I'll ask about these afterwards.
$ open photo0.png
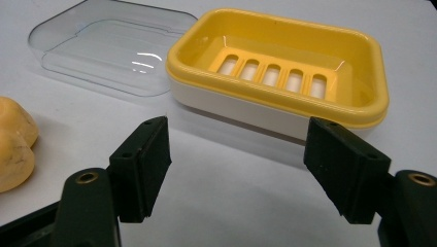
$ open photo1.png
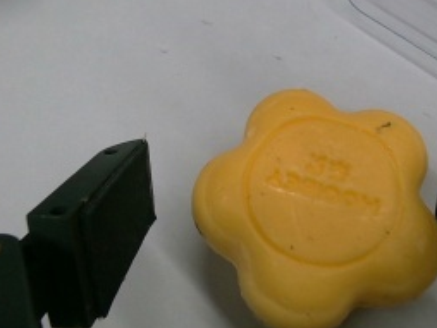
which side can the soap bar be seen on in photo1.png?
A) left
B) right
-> B) right
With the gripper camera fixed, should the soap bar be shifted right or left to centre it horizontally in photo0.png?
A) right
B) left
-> A) right
